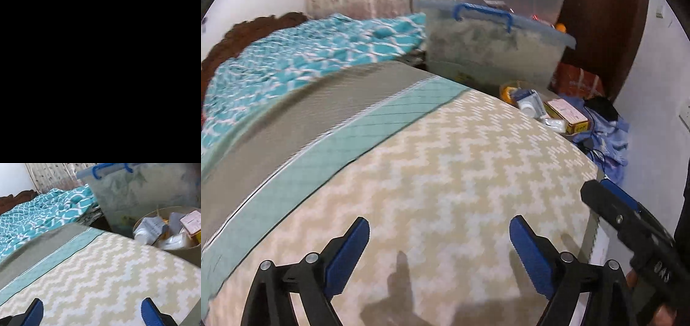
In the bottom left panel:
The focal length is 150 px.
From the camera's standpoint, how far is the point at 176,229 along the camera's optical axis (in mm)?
345

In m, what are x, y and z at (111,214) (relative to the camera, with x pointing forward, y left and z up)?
(0.630, -0.047, 0.126)

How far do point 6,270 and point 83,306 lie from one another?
1.394 ft

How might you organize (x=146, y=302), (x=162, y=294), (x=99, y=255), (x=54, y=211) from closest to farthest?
1. (x=146, y=302)
2. (x=162, y=294)
3. (x=99, y=255)
4. (x=54, y=211)

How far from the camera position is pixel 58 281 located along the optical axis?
0.274m

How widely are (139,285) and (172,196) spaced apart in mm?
321

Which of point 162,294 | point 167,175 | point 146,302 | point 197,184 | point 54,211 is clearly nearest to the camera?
point 146,302

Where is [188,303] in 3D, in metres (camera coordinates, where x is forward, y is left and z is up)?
(0.141, -0.102, -0.063)

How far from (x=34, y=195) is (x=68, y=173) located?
103.7 cm

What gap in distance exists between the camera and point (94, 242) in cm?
35.6

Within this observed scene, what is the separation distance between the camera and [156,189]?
15.86 inches

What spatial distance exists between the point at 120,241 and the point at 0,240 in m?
1.376

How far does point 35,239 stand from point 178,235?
1.663ft

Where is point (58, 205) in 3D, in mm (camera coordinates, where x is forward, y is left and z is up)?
(1052, 304, 293)

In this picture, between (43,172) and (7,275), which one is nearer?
(7,275)

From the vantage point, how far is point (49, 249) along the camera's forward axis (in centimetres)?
44.5

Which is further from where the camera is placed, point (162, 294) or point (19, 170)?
point (19, 170)

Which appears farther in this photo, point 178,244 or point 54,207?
point 54,207

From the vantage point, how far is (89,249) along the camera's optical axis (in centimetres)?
33.9

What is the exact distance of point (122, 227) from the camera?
629mm

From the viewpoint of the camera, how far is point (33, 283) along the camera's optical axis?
305 millimetres

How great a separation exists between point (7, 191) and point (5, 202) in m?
0.208

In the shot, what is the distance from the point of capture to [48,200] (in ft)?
5.294
